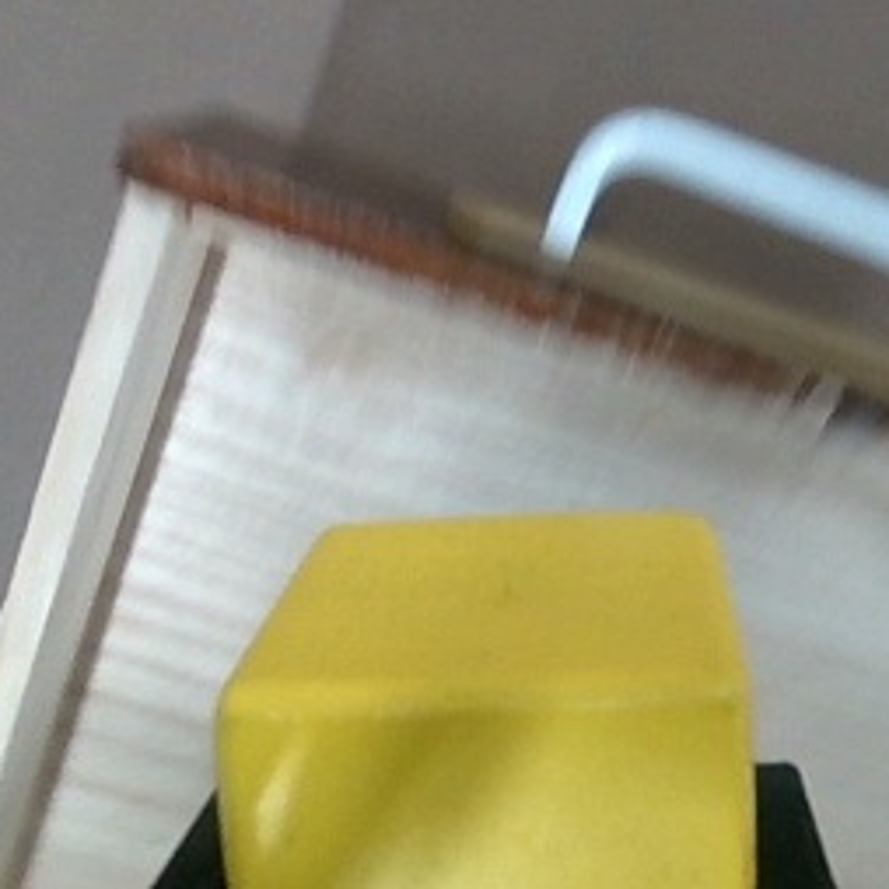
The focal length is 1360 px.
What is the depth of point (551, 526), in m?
0.160
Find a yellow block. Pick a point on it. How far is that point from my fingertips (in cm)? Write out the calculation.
Where the fingertips would meet: pixel (510, 827), depth ≈ 16.4 cm
Yellow block: pixel (488, 757), depth ≈ 11.9 cm
Ahead = object depth - fingertip depth = 11.9 - 16.4 = -4.5 cm
Right of the fingertips ≈ 0.1 cm
Down from the fingertips ≈ -2.3 cm
Distance = sqrt(ahead^2 + right^2 + down^2) = sqrt((-4.5)^2 + 0.1^2 + (-2.3)^2) = 5.1 cm
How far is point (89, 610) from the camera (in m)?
0.326
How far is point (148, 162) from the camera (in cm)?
24.0
